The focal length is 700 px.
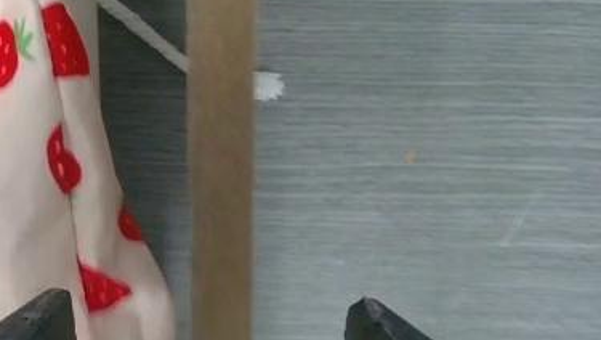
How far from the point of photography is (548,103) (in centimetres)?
28.9

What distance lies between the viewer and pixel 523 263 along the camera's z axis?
298 mm

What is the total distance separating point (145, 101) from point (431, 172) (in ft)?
0.387

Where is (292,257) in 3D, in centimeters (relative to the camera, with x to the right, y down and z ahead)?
(-0.4, 3.6, 28.6)

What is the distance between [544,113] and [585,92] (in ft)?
0.058

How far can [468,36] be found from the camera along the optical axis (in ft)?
0.923

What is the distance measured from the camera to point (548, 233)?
0.975 feet

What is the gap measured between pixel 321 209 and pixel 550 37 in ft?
0.363

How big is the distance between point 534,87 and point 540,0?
3.3 centimetres

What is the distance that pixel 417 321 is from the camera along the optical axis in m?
0.297

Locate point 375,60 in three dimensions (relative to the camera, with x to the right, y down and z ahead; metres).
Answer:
(0.028, -0.042, 0.278)

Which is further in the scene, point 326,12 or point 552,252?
point 552,252

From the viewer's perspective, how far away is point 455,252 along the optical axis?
0.294 meters

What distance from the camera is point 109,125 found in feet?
0.889

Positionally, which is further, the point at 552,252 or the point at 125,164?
the point at 552,252

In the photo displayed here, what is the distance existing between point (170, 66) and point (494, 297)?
164 millimetres

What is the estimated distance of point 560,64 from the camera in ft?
0.942

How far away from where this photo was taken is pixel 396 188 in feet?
0.941

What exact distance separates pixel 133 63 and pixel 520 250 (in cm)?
17.5

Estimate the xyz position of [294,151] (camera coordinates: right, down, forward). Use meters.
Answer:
(-0.003, -0.007, 0.279)
